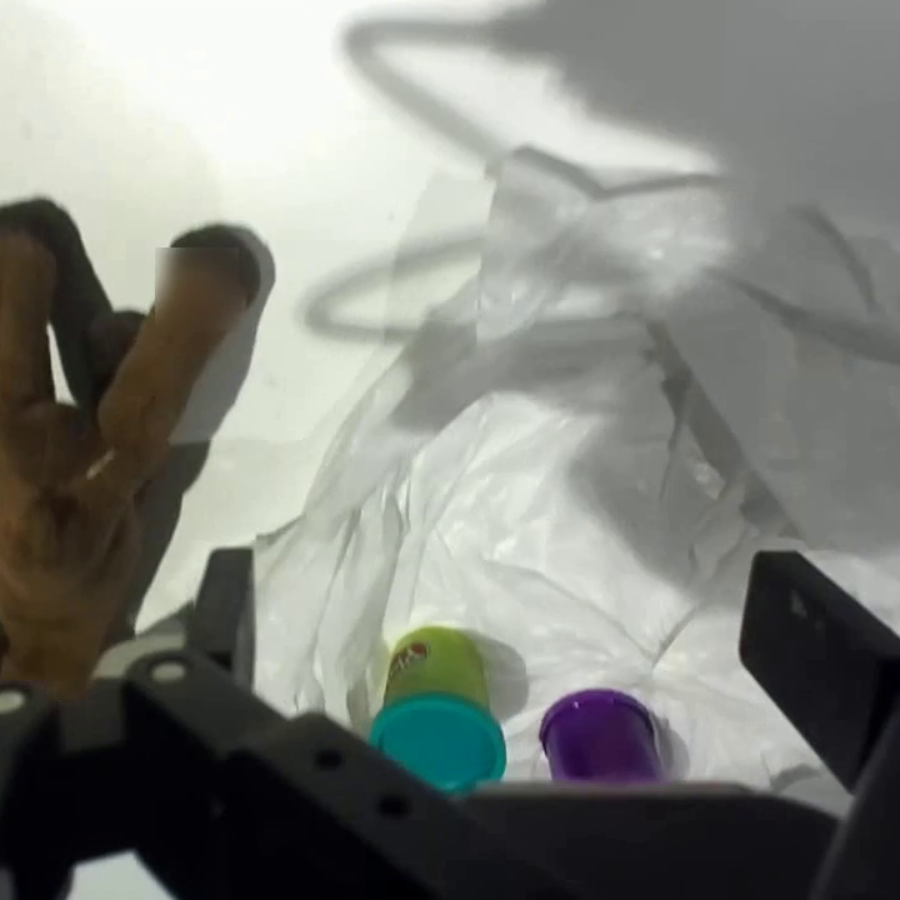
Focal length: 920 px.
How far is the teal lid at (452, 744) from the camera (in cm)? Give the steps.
Real span: about 5.0 cm
Edges: (383, 709), (502, 769)
Span in the image = sqrt((502 - 383)^2 + (769 - 709)^2) = 133 px
Depth = focal length * real span / span in the image = 920 * 5.0 / 133 = 34.6 cm
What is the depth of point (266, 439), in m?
0.349
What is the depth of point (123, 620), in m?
0.395
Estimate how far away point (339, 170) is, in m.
0.303
